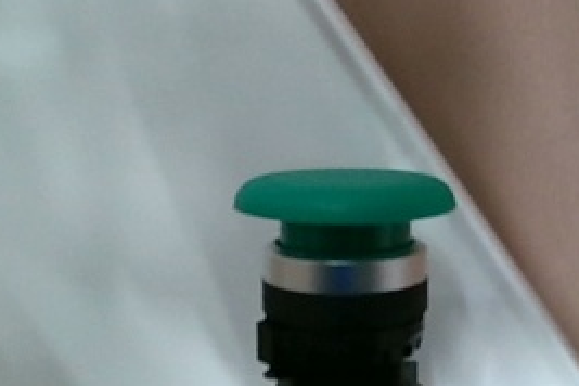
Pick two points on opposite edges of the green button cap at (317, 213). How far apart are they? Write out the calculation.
True span: about 3.2 cm
Edges: (246, 213), (443, 213)
Span in pixels = 443 - 246 = 197 px
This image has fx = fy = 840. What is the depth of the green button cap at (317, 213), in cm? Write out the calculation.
Distance = focal length * true span / span in pixels = 840 * 3.2 / 197 = 13.6 cm
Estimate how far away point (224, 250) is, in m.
0.192
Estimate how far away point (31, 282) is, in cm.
19.7
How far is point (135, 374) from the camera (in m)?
0.201
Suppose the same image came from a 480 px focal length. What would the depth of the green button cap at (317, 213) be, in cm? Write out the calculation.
Distance = focal length * true span / span in pixels = 480 * 3.2 / 197 = 7.8 cm
